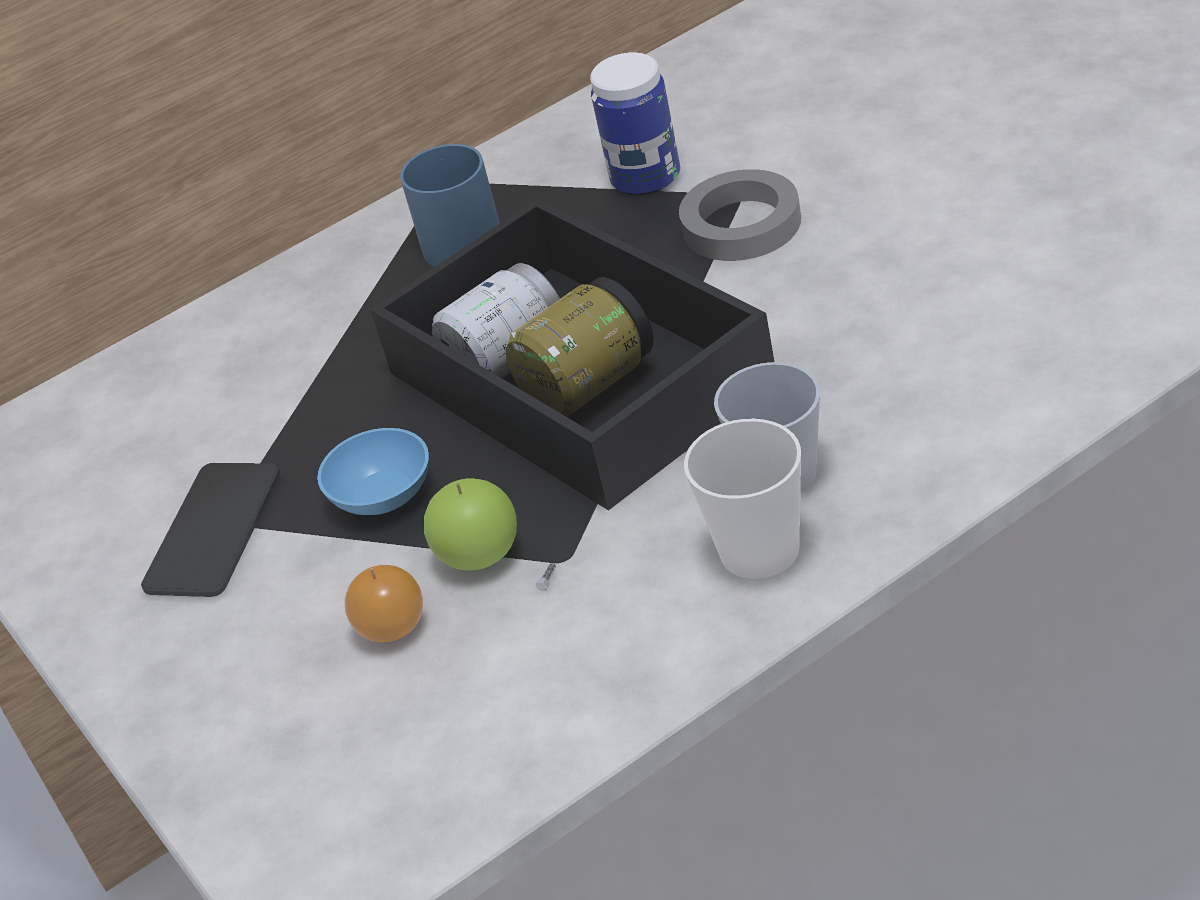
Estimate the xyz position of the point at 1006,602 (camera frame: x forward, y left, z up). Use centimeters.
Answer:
(266.3, -52.9, -19.9)

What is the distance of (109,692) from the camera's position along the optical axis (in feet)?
5.339

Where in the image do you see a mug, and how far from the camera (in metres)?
[448, 199], 1.918 metres

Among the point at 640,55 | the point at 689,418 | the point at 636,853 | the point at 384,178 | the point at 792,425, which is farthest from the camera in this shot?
the point at 636,853

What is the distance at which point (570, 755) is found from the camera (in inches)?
58.62

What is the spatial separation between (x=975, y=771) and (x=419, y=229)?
100.6 centimetres

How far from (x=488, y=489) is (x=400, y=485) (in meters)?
0.142

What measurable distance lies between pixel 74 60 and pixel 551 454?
0.706 m

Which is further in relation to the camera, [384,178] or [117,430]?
[384,178]

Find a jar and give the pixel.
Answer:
[634,123]

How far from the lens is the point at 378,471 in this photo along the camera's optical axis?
1761 millimetres

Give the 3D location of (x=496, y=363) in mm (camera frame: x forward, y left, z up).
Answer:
(1779, 90, 75)

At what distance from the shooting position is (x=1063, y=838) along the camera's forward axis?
237.3 centimetres

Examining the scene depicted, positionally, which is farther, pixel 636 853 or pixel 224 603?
pixel 636 853

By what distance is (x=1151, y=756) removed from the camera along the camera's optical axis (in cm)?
243.7

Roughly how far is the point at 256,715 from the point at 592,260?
54.2 centimetres

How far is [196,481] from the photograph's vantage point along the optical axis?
1790mm

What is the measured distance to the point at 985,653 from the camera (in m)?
2.605

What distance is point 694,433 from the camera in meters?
1.711
